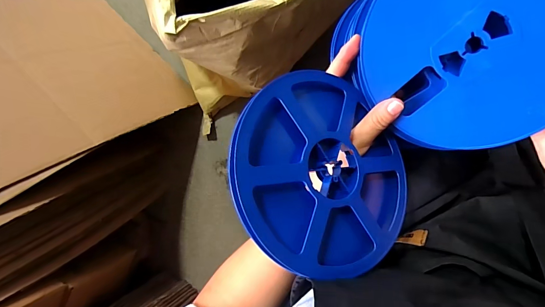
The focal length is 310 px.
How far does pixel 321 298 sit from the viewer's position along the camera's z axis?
0.692 feet

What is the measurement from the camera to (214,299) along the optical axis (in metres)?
0.315

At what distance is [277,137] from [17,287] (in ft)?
1.706

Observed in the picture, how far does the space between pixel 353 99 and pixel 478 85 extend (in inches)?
4.08

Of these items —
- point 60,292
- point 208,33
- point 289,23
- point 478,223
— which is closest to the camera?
point 478,223

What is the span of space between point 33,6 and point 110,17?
15.4 cm

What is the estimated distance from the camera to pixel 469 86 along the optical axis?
26.9cm

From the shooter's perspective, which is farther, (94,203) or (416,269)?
(94,203)

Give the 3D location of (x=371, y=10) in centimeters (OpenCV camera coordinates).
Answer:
(8.6, -12.4, 27.1)

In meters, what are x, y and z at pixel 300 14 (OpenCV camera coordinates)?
(0.044, -0.221, 0.495)

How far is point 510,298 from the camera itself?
0.320m

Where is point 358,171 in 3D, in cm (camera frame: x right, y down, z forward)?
(7.7, 1.6, 27.9)

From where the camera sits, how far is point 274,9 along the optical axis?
430mm

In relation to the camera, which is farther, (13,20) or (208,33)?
(13,20)

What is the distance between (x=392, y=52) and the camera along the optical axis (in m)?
0.280

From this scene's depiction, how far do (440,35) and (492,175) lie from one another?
0.740ft

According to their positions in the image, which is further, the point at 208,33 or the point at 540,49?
the point at 208,33

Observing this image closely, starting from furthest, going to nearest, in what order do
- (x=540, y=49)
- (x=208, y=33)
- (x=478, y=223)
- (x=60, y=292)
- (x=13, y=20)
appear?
(x=13, y=20)
(x=60, y=292)
(x=208, y=33)
(x=478, y=223)
(x=540, y=49)

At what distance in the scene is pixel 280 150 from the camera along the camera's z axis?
0.819 ft

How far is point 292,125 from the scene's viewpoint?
0.848 feet

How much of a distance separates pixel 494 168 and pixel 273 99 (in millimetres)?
318

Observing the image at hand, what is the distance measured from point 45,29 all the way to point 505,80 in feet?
2.729

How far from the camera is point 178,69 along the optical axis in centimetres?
81.7
